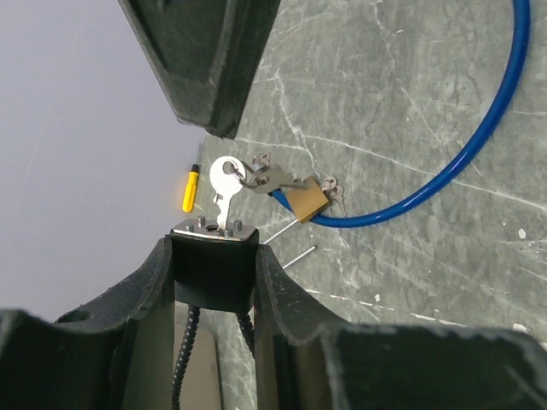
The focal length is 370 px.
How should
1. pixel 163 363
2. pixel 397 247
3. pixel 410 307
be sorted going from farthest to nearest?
1. pixel 397 247
2. pixel 410 307
3. pixel 163 363

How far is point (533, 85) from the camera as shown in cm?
35.2

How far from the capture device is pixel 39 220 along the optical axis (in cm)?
56.5

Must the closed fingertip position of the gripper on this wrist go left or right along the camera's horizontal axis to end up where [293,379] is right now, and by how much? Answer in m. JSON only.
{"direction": "right", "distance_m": 0.024}

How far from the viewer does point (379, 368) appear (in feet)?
0.107

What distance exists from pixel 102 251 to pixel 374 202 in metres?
0.474

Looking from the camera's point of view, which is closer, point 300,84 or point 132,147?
point 300,84

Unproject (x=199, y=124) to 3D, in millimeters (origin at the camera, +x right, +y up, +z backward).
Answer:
(-23, 25, -113)

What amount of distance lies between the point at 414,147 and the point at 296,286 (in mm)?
363

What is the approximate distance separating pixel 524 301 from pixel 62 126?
654 millimetres

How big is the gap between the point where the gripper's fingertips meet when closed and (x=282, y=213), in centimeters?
39.4

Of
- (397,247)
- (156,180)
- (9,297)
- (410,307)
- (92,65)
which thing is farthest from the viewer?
(156,180)

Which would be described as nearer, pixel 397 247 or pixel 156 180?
pixel 397 247

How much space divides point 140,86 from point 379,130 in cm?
46.0

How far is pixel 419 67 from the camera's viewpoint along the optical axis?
1.459 feet

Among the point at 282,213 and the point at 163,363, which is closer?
the point at 163,363

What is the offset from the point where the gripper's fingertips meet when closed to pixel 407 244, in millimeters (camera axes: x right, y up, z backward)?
(157, -23, -246)

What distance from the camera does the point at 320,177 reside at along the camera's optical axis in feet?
1.663

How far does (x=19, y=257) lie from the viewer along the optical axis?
54.5 cm

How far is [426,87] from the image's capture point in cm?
43.0

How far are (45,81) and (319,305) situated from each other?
25.90 inches

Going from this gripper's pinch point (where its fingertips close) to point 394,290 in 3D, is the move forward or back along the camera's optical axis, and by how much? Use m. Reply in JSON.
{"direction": "forward", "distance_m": 0.241}

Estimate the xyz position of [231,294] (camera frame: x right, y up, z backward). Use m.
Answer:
(-0.016, -0.034, -0.140)

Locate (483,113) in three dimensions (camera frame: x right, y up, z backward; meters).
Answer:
(0.202, 0.089, -0.377)

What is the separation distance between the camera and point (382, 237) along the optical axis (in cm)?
41.7

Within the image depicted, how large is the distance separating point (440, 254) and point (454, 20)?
0.858 ft

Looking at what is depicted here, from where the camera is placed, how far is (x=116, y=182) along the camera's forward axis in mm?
651
